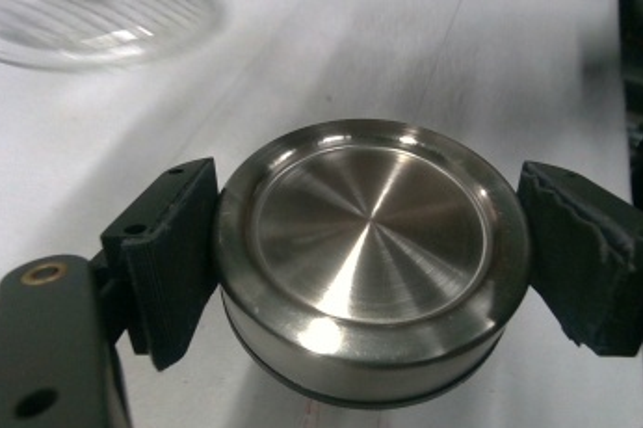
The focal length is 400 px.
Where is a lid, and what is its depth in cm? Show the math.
Location: (370, 252)
Opposite edges: (218, 262), (528, 262)
Apparent size = 528 − 218 = 310 px
Real size ≈ 6.6 cm
Distance = focal length × real size ÷ apparent size = 400 × 6.6 ÷ 310 = 8.5 cm
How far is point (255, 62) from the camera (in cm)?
21.2
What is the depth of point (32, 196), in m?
0.158
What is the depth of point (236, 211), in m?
0.093
